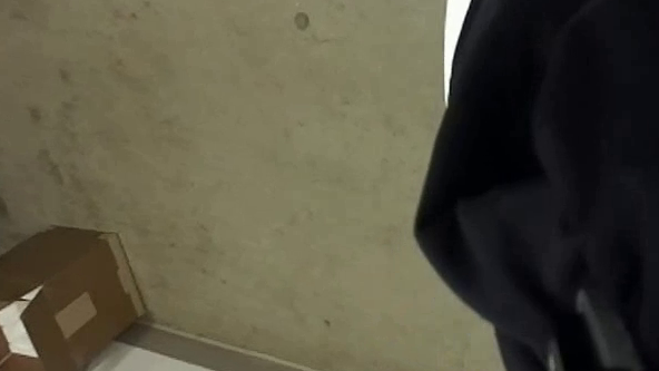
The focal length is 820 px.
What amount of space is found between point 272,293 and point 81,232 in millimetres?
700

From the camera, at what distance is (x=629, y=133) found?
16.3 cm

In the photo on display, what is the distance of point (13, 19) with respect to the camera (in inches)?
93.35

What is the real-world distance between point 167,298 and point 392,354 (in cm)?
79.6

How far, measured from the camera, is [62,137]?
2.510 meters

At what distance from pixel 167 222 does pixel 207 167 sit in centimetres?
28.8

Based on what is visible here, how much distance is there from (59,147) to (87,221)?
245mm

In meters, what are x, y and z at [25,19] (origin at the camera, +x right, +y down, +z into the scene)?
(-0.775, -0.425, 2.345)

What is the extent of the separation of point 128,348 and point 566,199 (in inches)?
102.85

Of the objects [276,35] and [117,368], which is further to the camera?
[117,368]

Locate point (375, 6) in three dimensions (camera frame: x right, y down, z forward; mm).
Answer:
(100, -369, 1731)

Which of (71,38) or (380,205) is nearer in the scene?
(380,205)

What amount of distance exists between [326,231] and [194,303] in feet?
2.118

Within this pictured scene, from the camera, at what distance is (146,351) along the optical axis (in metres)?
2.613

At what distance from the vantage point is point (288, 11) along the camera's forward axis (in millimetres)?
1861

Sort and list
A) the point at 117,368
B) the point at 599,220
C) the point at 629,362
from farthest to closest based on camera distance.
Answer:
the point at 117,368, the point at 599,220, the point at 629,362

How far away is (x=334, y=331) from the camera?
7.495ft

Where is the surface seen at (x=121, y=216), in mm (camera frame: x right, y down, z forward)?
(-598, 98, 2549)

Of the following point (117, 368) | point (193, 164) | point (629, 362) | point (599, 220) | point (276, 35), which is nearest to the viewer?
point (629, 362)

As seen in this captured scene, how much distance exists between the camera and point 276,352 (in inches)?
97.01

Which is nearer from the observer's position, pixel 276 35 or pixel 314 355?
pixel 276 35

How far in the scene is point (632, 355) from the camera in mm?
131

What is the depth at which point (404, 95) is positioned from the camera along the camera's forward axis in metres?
1.794
